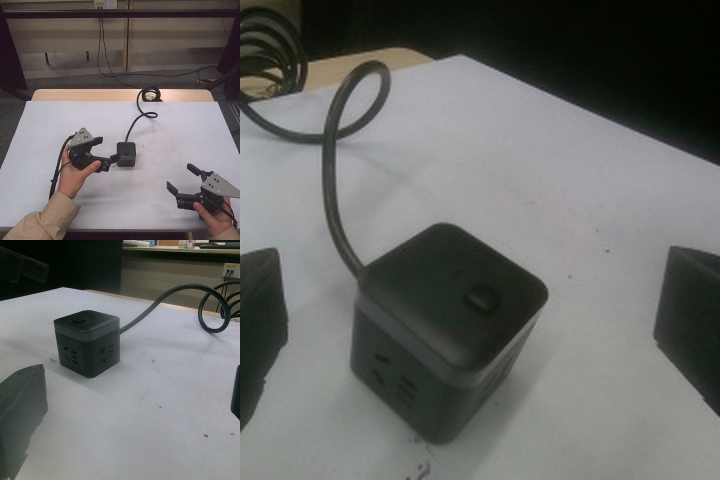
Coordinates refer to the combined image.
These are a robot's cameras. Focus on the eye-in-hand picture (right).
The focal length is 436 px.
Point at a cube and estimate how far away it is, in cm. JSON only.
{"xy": [449, 325], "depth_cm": 15.0}
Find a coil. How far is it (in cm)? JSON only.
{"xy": [258, 55], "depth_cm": 40.9}
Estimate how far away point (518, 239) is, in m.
0.290
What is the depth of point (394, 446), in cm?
17.3
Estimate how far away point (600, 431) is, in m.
0.194
